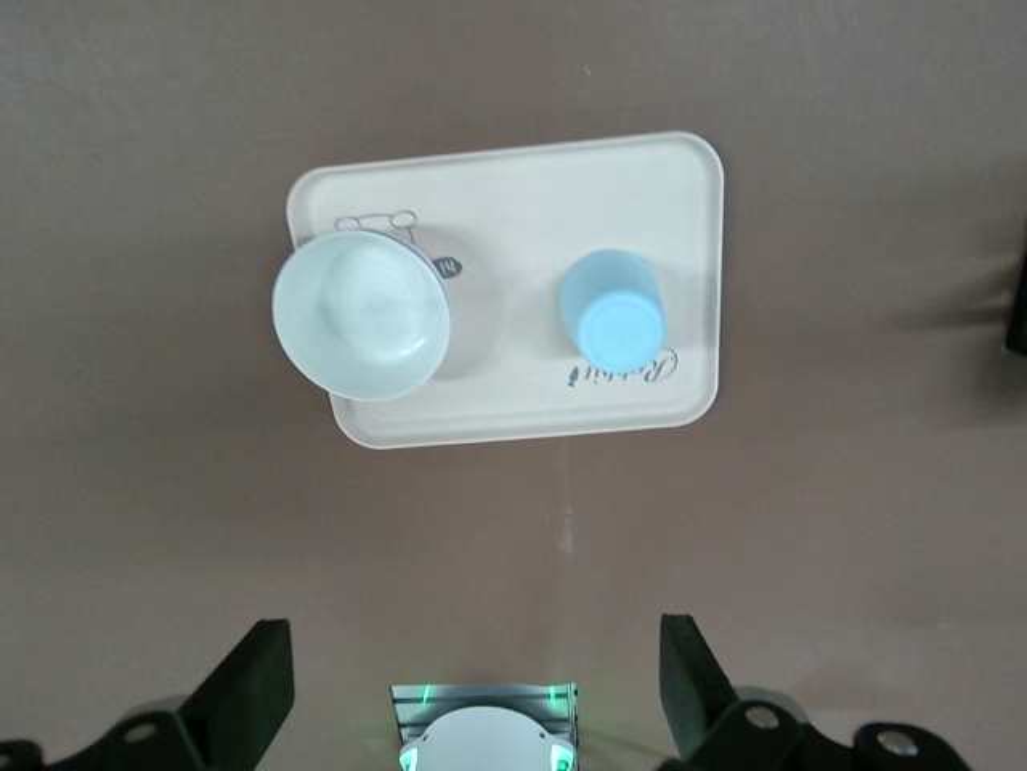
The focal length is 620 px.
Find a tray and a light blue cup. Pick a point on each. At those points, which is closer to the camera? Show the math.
Tray: at (504, 217), depth ≈ 44.6 cm
Light blue cup: at (612, 309), depth ≈ 38.5 cm
Comparison: 38.5 < 44.6
Answer: light blue cup
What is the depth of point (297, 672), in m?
0.631
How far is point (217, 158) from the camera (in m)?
0.434
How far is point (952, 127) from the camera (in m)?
0.417
